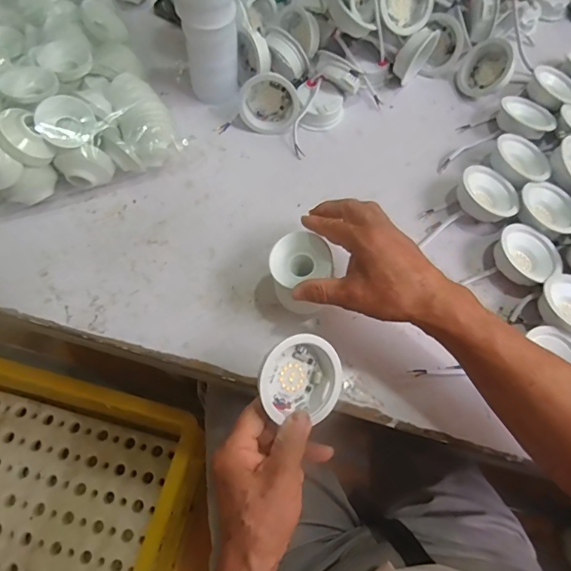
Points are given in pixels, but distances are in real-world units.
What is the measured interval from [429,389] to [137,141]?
40.7 centimetres

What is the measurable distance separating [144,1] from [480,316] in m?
0.635

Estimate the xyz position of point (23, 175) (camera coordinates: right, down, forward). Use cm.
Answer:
(-27.0, -11.4, 44.5)

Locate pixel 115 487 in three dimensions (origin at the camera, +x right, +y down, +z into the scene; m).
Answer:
(-0.402, 0.477, 1.024)

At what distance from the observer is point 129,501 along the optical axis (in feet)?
3.325

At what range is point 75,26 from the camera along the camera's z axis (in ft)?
1.721

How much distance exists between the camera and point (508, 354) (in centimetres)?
31.4

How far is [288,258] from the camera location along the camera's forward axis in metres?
0.400

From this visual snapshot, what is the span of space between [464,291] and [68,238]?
404 mm

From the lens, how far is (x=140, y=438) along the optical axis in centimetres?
106.9

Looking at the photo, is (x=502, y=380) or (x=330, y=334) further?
(x=330, y=334)

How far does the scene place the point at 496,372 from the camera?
320 mm

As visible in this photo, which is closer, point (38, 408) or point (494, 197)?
point (494, 197)

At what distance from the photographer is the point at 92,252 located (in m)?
0.467

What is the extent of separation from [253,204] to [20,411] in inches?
36.60

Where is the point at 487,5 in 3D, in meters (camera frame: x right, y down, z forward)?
(0.254, -0.353, 0.545)

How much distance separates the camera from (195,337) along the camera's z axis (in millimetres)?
437

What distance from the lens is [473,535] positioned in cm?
46.4

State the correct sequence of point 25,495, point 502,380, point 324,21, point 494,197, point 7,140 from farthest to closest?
point 25,495 > point 324,21 > point 494,197 > point 7,140 > point 502,380

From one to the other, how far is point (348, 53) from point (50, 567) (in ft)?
3.856

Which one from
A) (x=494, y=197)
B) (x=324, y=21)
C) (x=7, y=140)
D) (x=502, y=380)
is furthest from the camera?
(x=324, y=21)

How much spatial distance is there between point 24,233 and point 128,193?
4.65 inches

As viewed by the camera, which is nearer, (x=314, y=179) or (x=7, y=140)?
(x=7, y=140)
